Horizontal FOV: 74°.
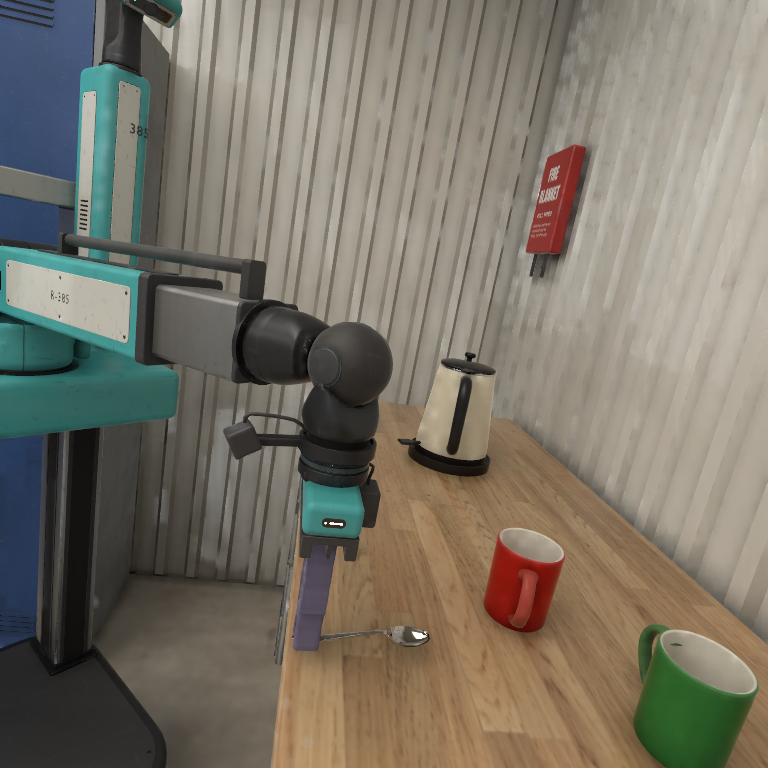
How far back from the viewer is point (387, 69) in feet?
5.358

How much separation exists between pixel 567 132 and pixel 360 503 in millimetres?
1522

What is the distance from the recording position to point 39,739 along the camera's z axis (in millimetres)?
1019

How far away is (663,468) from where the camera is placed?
92.3 cm

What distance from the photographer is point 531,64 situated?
1.673 meters

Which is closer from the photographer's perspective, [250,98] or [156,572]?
[250,98]

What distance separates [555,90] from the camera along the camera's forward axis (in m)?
1.709

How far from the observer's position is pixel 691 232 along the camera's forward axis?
0.943m

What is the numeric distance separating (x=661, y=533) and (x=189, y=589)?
1.675 meters

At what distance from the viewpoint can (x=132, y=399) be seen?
2.797ft

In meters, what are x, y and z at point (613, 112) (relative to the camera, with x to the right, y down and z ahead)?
(0.588, -0.695, 1.308)

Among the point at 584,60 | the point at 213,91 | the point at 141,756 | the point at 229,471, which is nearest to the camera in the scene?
the point at 141,756

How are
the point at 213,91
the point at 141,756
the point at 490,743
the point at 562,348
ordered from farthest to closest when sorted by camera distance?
the point at 213,91
the point at 562,348
the point at 141,756
the point at 490,743

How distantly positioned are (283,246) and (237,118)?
0.410 metres

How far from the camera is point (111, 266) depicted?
583 millimetres

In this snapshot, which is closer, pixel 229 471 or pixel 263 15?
pixel 263 15

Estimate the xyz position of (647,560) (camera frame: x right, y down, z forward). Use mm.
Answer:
(431, 289, 835)

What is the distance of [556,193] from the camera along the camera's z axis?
4.747ft

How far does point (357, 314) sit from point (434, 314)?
279mm

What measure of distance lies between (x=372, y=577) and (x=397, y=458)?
0.444 meters

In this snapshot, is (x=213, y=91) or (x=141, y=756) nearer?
(x=141, y=756)

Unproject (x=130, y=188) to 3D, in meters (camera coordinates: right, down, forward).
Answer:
(-0.451, -0.348, 0.909)

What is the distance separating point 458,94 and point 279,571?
1835mm
